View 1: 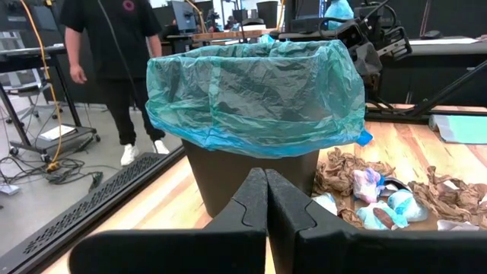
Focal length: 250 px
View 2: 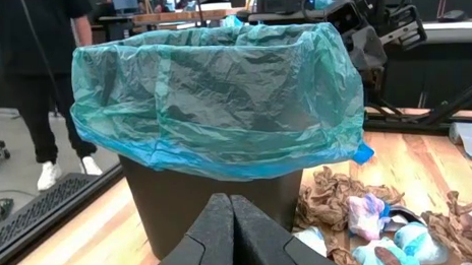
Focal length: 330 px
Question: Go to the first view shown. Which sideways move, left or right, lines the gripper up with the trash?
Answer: Right

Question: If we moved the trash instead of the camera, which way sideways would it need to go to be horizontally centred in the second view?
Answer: Left

